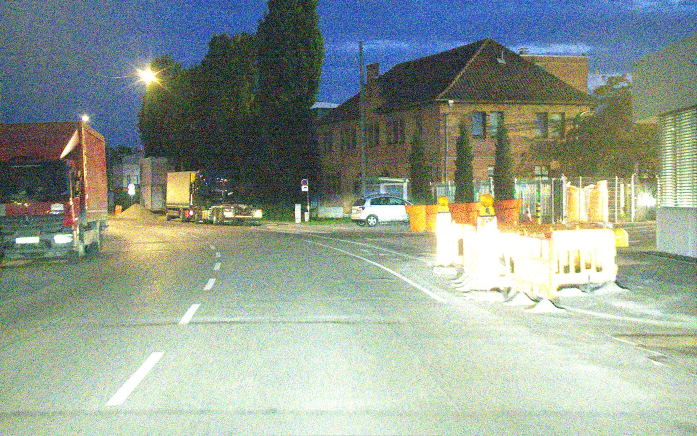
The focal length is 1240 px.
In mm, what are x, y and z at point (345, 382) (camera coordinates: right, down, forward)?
(-6, 1389, 10346)

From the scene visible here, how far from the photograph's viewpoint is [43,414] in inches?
350

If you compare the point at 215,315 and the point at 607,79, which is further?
the point at 607,79

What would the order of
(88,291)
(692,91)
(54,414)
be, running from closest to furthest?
(54,414)
(88,291)
(692,91)

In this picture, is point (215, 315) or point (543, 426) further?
point (215, 315)

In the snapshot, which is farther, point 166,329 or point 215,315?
point 215,315

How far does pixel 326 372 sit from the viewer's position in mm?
10856

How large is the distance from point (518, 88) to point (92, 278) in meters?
49.6

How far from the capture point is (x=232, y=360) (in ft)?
38.4

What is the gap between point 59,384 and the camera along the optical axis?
33.9 feet

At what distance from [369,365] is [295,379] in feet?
3.73

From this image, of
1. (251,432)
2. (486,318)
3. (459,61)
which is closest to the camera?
(251,432)

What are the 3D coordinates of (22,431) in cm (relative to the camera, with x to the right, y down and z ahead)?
(-216, 144, 829)

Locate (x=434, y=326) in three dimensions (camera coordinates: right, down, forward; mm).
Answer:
(1073, 1358, 15121)

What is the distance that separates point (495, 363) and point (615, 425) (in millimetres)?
3173

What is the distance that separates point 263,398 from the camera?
960 centimetres

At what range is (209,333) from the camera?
554 inches

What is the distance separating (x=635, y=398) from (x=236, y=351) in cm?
433

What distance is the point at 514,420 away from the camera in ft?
28.3

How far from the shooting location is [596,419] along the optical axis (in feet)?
28.6

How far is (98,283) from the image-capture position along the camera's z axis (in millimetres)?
23356

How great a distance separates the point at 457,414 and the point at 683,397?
1993 mm

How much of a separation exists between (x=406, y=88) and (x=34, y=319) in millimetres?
64405
